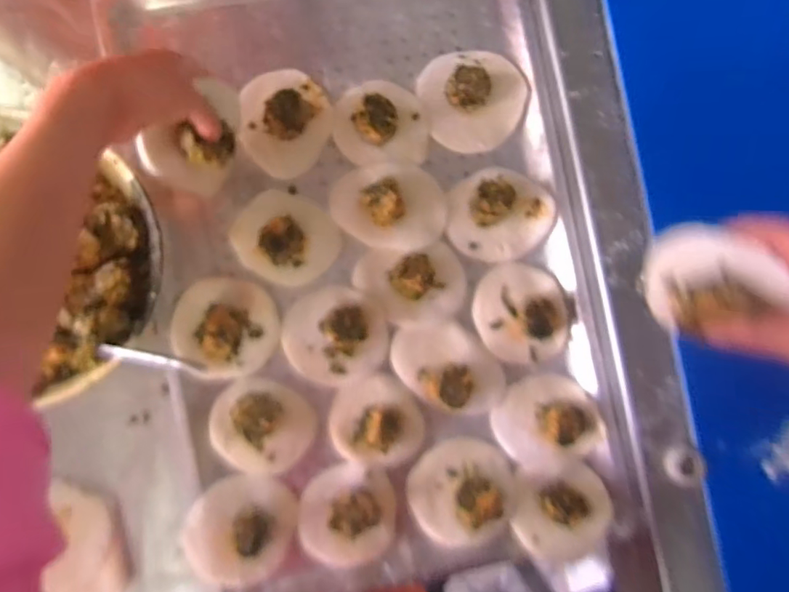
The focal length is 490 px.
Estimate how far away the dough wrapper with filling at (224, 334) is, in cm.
43.3
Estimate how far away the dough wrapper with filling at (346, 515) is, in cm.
43.7
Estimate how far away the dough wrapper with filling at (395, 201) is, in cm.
44.0
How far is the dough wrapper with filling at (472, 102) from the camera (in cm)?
45.3
